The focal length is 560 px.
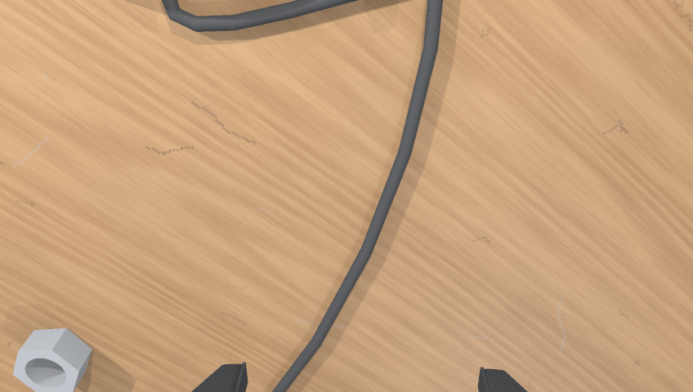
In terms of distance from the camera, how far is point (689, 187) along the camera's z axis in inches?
6.03

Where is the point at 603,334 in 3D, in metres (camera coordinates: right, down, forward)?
(0.081, 0.044, 0.179)

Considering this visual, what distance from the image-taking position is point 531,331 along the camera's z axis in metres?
0.179

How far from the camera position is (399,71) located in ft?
0.460

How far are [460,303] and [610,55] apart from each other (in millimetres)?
82

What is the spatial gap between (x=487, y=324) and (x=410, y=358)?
2.8cm

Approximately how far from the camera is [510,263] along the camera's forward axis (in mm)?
167

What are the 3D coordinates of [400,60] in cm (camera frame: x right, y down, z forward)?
(1.3, -3.3, 13.9)

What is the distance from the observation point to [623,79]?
14.0 centimetres

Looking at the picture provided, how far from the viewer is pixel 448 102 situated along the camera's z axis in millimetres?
144

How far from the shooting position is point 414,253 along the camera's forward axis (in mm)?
166

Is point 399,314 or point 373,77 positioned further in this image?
point 399,314

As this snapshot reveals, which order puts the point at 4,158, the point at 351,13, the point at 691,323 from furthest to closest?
the point at 691,323 > the point at 4,158 > the point at 351,13

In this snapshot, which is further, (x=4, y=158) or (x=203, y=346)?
(x=203, y=346)

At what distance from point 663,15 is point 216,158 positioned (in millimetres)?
116

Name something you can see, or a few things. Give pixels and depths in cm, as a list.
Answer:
- nut [55, 350]: 17.6 cm

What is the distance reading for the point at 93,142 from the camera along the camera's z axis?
152 mm
